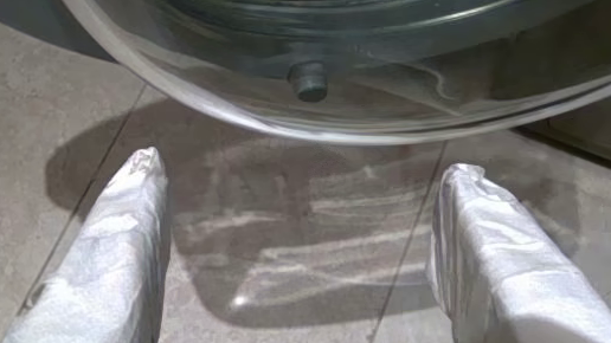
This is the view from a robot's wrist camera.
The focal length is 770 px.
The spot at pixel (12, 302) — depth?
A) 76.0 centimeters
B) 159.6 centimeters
A) 76.0 centimeters
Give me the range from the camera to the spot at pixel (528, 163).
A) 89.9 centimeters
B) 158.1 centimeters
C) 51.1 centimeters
A) 89.9 centimeters
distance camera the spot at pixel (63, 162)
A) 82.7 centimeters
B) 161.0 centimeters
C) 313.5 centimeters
A) 82.7 centimeters
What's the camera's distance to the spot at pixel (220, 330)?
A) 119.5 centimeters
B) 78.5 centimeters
B) 78.5 centimeters
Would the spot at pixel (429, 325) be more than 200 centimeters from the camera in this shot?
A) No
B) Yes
A) No
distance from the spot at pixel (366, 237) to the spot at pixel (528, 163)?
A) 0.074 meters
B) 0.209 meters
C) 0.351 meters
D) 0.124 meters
B) 0.209 meters
